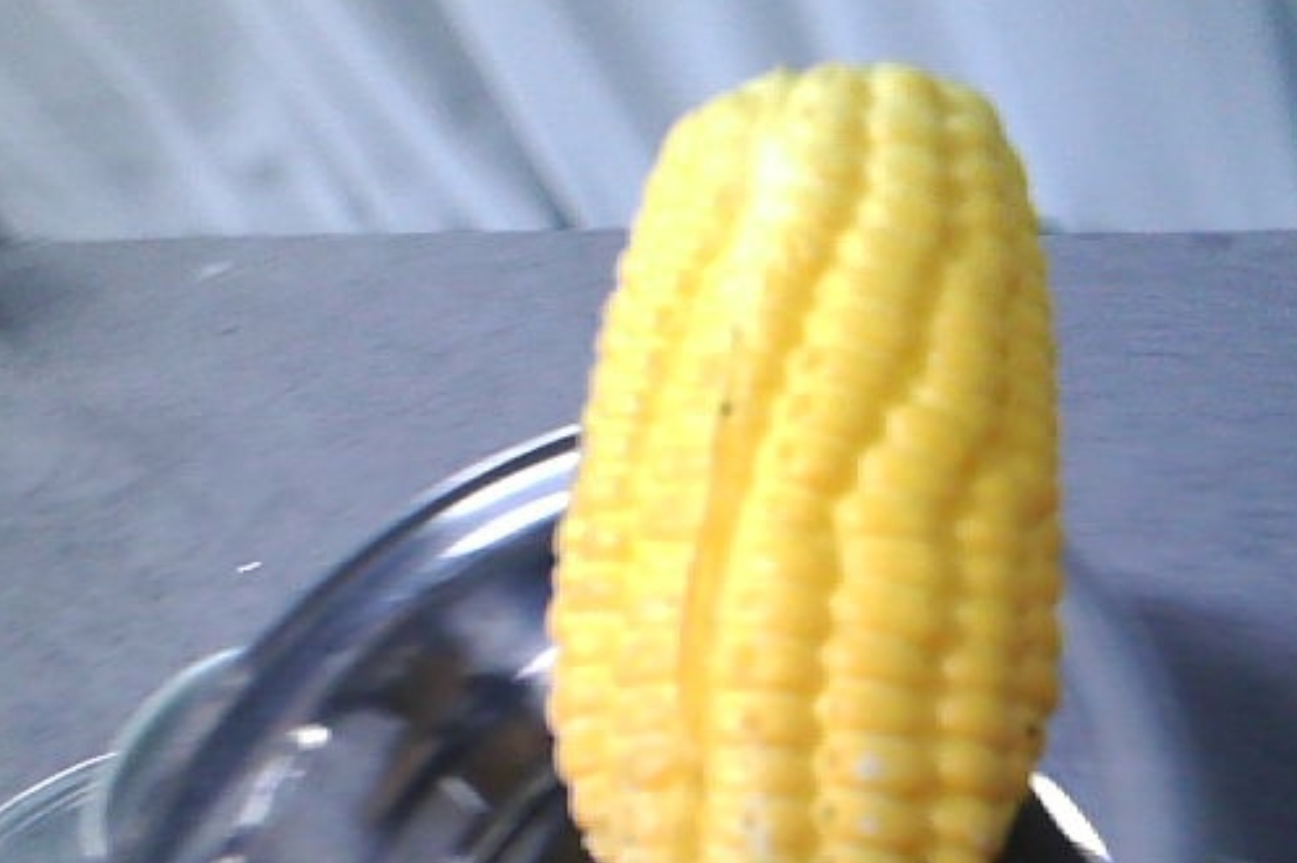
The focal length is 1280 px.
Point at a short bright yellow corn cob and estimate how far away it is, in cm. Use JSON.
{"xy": [806, 587], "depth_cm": 8.5}
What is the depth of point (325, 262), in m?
0.791
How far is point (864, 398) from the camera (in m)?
0.089
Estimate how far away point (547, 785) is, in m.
0.364
